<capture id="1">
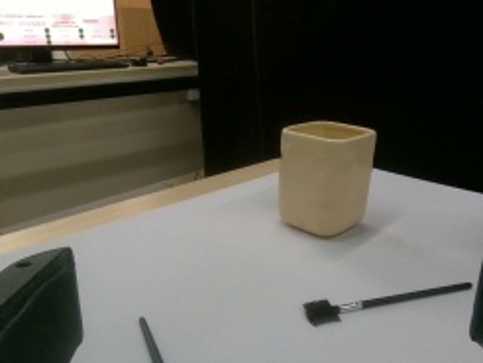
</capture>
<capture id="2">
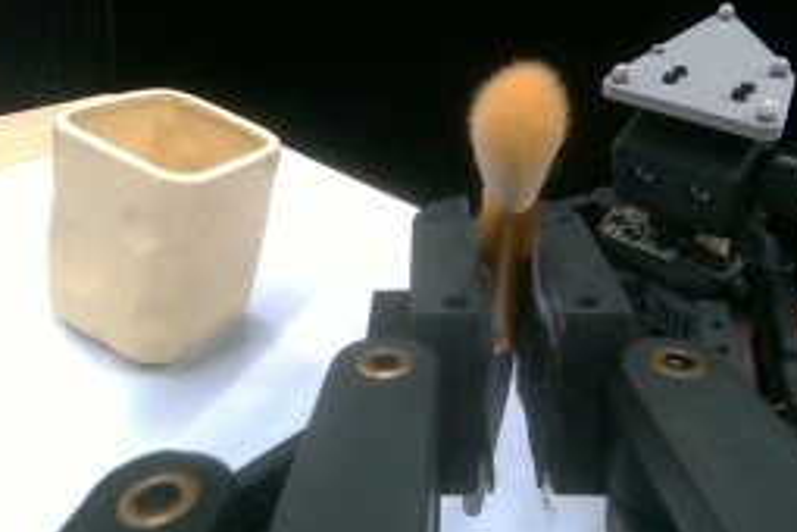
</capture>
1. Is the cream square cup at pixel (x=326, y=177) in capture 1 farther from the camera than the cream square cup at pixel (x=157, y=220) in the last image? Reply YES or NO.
YES
